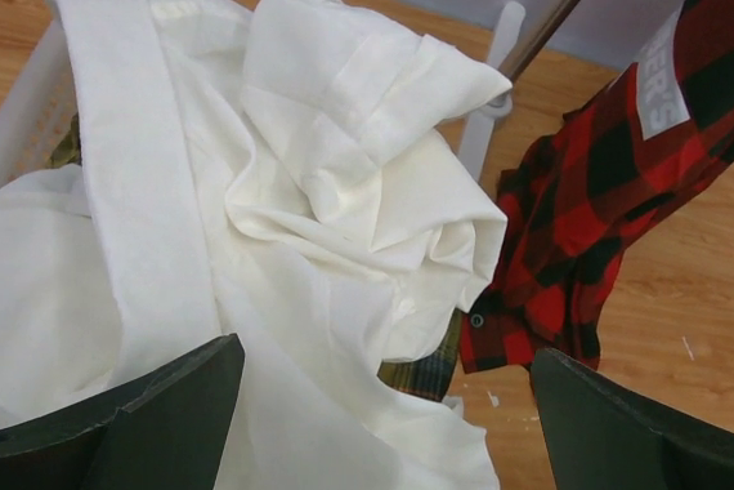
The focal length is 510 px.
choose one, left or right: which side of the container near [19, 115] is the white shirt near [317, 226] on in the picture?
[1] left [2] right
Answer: 2
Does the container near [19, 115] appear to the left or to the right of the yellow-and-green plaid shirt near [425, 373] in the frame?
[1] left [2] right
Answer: 1
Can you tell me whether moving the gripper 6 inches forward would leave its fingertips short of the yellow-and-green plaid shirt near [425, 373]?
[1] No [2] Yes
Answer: 1
